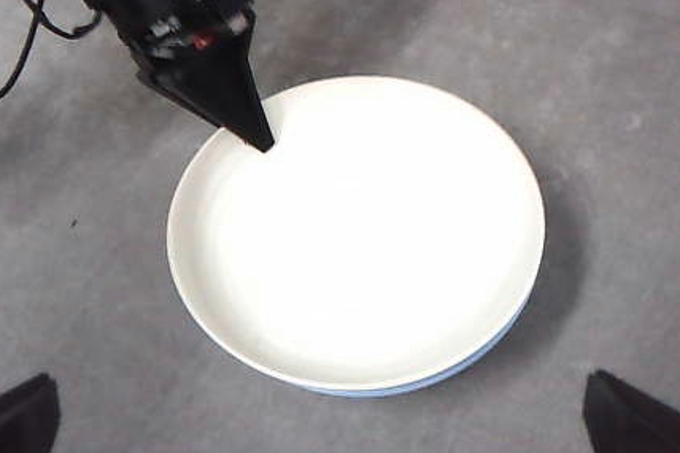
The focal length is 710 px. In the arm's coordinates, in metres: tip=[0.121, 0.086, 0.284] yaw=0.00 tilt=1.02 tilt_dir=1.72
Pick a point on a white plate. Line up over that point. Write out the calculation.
White plate: pixel (356, 234)
Going straight down, the gripper lands: below the picture
Offset right in the picture ~ -0.033 m
Offset up in the picture ~ 0.205 m
Picture right, in the arm's axes = (cos(yaw), sin(yaw)) = (cos(0.00), sin(0.00)) = (1.000, 0.000)
Picture up, in the arm's axes = (-sin(yaw), cos(yaw)) = (0.000, 1.000)
Move = offset right * picture right + offset up * picture up = -0.033 * (1.000, 0.000) + 0.205 * (0.000, 1.000) = (-0.033, 0.205) m
Target = tip + move = (0.121, 0.086) + (-0.033, 0.205) = (0.088, 0.291) m
Distance to move = sqrt((-0.033)**2 + 0.205**2) = 0.208 m
Lined up already (within 0.02 m)? 0.208 >= 0.02, so no
